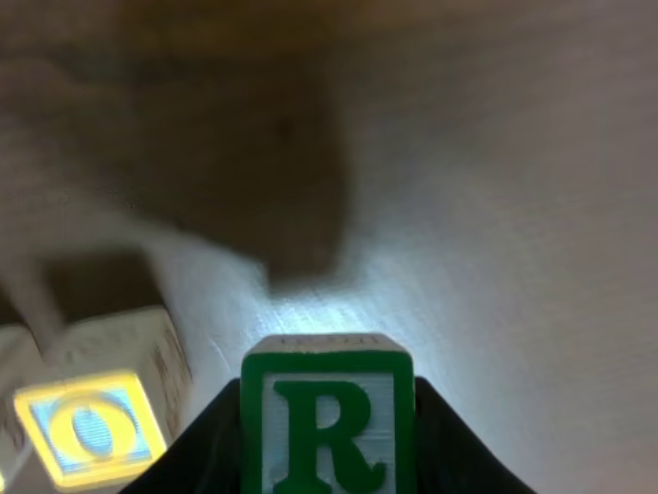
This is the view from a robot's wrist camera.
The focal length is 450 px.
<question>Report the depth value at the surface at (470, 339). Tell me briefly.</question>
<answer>It's roughly 5.5 in from the lens.</answer>
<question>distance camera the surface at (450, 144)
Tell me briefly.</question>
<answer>Estimated at 4.7 in.</answer>
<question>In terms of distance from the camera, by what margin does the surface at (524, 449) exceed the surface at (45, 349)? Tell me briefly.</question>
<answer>Depth difference is 1.3 in.</answer>
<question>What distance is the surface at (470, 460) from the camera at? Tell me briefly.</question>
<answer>The camera is 2.5 in from the surface at (470, 460).</answer>
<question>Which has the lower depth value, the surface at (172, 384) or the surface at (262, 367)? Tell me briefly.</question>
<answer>The surface at (262, 367) sits closer.</answer>
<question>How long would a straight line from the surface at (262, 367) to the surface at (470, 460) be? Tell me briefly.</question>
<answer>Looks like 1.4 in.</answer>
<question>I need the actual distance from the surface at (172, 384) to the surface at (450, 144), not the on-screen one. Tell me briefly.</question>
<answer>roughly 3.8 in</answer>
